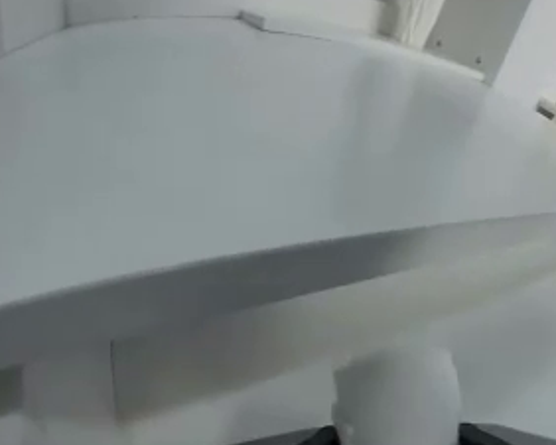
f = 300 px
the surface at (215, 363) depth: 15.8 centimetres
the surface at (487, 335)-the surface at (318, 440) closer to camera: the surface at (318, 440)
the surface at (537, 286) depth: 21.3 centimetres
